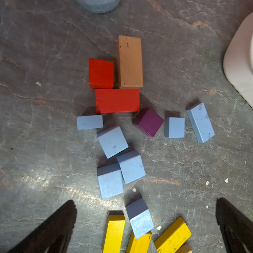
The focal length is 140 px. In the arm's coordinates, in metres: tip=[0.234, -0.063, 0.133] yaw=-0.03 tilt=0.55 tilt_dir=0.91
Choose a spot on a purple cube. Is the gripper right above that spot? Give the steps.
Purple cube: pixel (149, 121)
Spot straight below the gripper: (121, 164)
Gap right in the image ≈ 0.038 m
Gap up in the image ≈ 0.052 m
Image right, in the arm's axes = (cos(yaw), sin(yaw)) = (cos(-0.03), sin(-0.03)) = (1.000, -0.030)
Image up, in the arm's axes = (-sin(yaw), cos(yaw)) = (0.030, 1.000)
Move = gap right × image right + gap up × image up = 0.038 × (1.000, -0.030) + 0.052 × (0.030, 1.000) = (0.040, 0.051) m
New position = tip + move = (0.234, -0.063) + (0.040, 0.051) = (0.274, -0.012) m
Distance to move = √(0.040² + 0.051²) = 0.065 m
Lined up (within 0.02 m)? 0.065 ≥ 0.02, so no
